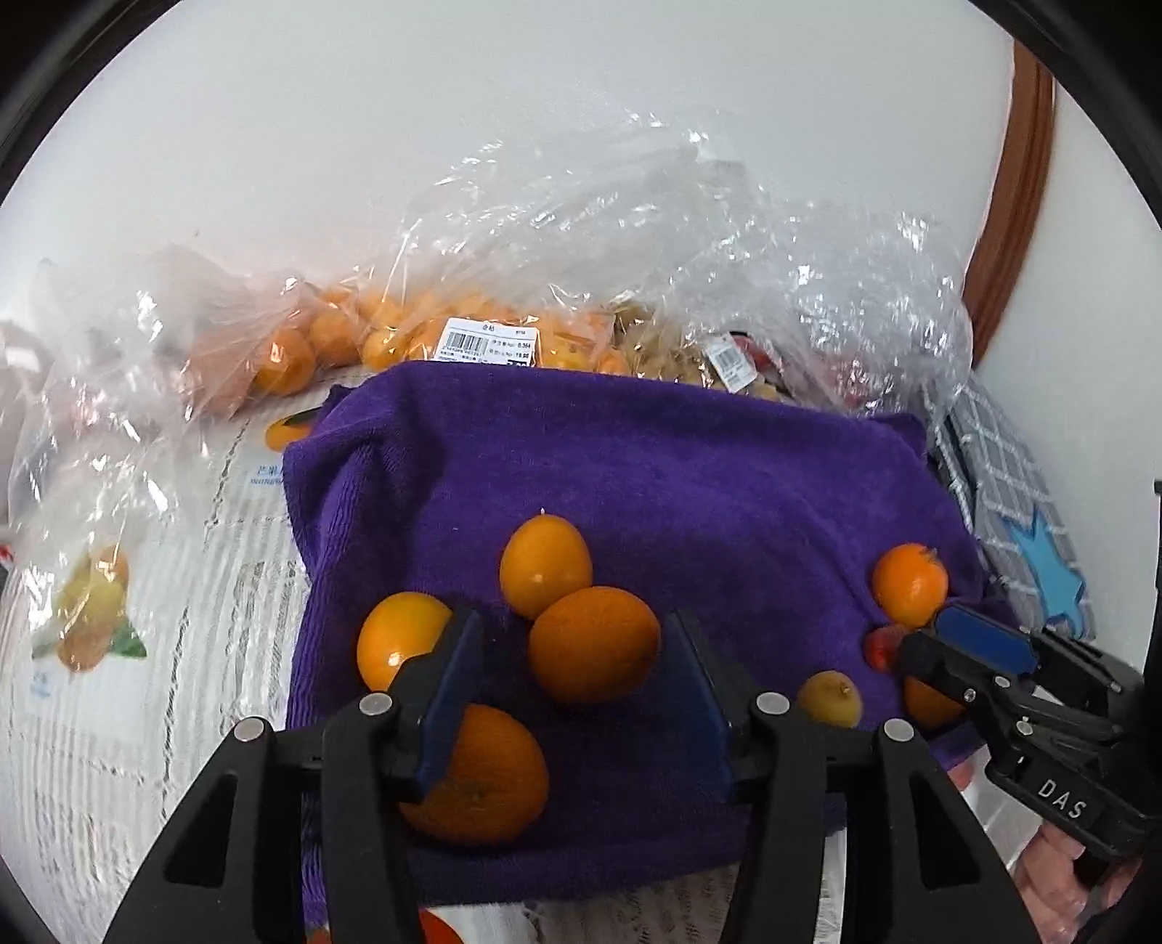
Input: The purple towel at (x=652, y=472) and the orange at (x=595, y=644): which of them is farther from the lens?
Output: the purple towel
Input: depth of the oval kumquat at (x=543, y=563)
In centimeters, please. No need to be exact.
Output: roughly 14 centimeters
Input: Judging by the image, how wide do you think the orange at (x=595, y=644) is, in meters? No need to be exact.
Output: roughly 0.04 meters
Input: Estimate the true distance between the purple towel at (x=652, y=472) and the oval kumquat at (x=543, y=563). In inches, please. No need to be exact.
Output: roughly 4 inches
